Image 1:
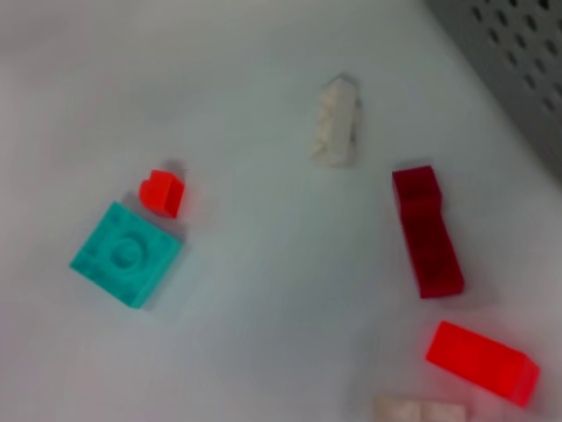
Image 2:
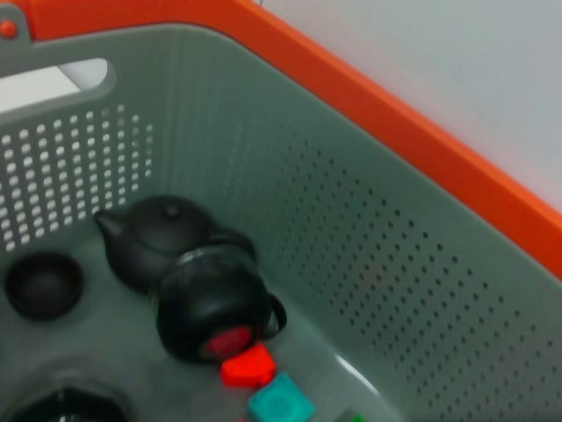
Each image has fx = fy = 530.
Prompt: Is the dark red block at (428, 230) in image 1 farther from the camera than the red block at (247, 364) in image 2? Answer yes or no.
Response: No

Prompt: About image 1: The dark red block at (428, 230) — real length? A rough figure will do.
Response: 0.05 m

